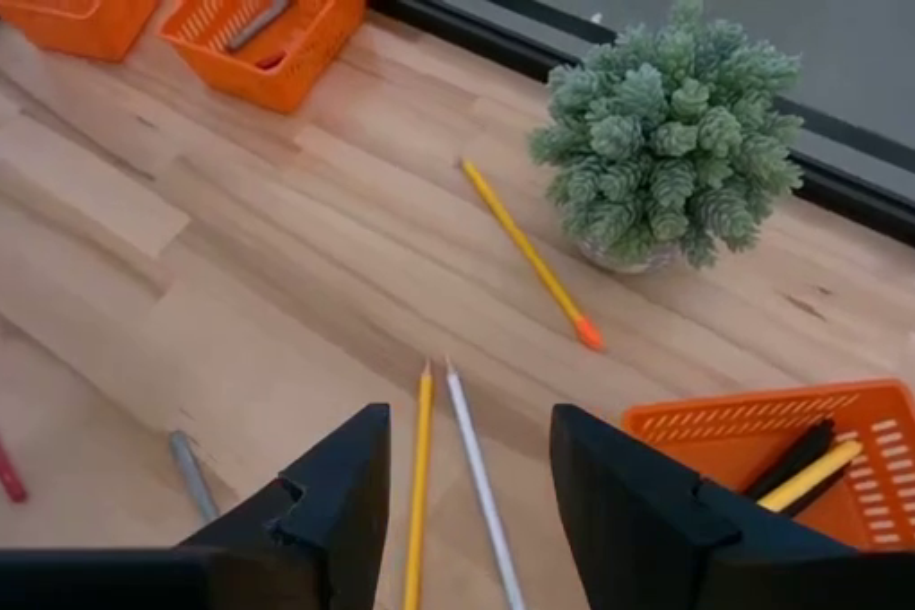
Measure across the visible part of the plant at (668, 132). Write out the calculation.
Physical span ≈ 13.6 cm
Edge pixels: (541, 129), (795, 136)
Span in the image = √((795 - 541)² + (136 - 129)²) = 254 px
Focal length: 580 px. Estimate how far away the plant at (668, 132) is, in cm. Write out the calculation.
Depth = focal length · physical span / span in the image = 580 · 13.6 / 254 = 31.1 cm
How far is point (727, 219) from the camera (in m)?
0.298
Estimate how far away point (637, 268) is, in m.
0.391
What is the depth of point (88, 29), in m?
0.467
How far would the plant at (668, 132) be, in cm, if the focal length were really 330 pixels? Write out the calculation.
Depth = focal length · physical span / span in the image = 330 · 13.6 / 254 = 17.7 cm
